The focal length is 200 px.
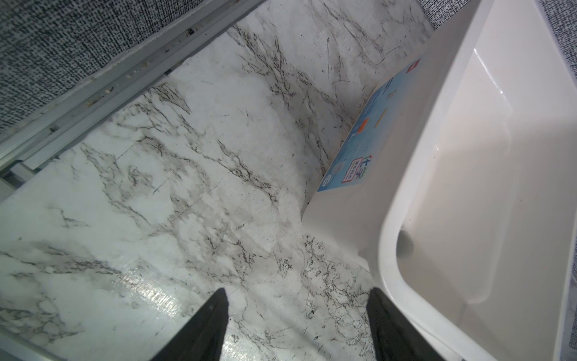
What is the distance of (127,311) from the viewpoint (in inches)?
7.84

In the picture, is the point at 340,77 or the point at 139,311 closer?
the point at 139,311

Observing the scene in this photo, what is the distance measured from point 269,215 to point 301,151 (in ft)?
0.31

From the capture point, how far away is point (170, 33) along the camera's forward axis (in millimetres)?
239

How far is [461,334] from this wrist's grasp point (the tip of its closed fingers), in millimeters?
118

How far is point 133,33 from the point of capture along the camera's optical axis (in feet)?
0.78

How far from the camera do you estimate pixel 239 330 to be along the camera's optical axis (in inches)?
9.37

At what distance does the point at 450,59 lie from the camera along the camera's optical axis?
0.494 ft

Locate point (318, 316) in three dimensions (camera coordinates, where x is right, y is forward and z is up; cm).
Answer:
(3.0, 27.9, -16.9)

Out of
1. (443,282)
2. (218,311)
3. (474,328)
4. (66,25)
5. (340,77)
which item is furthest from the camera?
(340,77)

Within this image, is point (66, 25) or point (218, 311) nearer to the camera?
point (218, 311)

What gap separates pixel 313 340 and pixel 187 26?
41.0 centimetres

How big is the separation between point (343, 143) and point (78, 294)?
33.9cm

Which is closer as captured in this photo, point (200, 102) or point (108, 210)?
point (108, 210)

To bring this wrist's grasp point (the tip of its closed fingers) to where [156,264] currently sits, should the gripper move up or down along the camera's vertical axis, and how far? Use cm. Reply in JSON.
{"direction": "down", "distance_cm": 2.7}

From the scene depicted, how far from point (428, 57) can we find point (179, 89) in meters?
0.27

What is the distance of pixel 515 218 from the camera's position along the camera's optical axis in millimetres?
251

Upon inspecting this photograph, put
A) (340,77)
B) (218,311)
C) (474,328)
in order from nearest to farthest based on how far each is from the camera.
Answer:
(218,311) < (474,328) < (340,77)

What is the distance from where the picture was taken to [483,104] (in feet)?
0.98

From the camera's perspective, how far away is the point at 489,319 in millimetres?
219

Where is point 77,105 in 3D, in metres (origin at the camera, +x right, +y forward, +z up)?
(-0.218, 0.200, 0.074)

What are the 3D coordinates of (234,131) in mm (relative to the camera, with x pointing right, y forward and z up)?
(-77, 250, 63)

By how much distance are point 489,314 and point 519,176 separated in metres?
0.18

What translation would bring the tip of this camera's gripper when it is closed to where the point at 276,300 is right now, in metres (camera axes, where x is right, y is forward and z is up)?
(-0.024, 0.164, -0.086)

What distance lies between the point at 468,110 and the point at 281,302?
38.5 centimetres

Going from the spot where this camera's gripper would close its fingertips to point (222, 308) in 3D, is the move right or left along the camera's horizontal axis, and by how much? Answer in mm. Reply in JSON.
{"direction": "left", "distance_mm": 32}

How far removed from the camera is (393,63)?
367 millimetres
